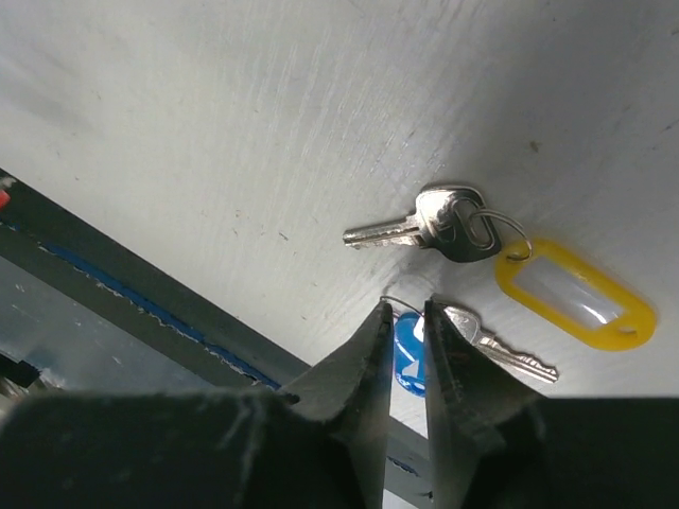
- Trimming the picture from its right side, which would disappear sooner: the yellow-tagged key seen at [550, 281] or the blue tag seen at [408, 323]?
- the yellow-tagged key
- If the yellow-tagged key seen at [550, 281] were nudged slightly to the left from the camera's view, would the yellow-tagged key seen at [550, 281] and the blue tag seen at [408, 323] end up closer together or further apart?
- closer together
